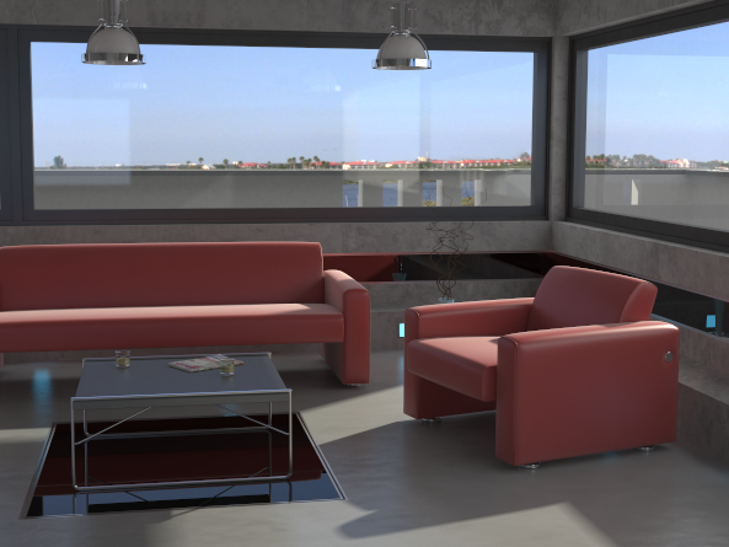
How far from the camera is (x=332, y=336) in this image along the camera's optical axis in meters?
6.96

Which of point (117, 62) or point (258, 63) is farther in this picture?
point (258, 63)

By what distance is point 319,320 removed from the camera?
6937 mm

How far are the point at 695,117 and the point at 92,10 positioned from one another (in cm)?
438

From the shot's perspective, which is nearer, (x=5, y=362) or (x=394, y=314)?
(x=5, y=362)

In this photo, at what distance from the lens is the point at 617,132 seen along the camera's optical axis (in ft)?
26.5

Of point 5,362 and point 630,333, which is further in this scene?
point 5,362

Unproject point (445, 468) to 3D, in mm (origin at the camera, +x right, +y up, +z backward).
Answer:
(401, -967, -5412)

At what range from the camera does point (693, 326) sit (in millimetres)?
6623

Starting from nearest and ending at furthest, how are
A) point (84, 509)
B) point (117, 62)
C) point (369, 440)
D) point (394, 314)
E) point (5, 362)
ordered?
point (84, 509)
point (369, 440)
point (117, 62)
point (5, 362)
point (394, 314)

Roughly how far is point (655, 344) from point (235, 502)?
2.29 meters

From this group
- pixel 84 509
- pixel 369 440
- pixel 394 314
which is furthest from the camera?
pixel 394 314

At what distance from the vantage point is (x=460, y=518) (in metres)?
4.71

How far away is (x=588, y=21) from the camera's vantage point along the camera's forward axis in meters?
8.11

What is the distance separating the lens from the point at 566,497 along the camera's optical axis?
499 cm

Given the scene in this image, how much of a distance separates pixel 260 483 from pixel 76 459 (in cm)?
104

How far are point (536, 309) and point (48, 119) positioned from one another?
4.10m

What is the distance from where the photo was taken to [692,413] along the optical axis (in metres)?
5.87

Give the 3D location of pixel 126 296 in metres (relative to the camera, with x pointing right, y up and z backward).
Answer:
(-1.63, -0.16, -7.48)

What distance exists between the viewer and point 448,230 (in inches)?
346

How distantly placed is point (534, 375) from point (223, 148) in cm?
403

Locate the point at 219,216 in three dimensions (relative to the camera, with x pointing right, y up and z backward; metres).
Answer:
(-1.13, 0.44, -8.52)

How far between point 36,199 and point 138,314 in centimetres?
197
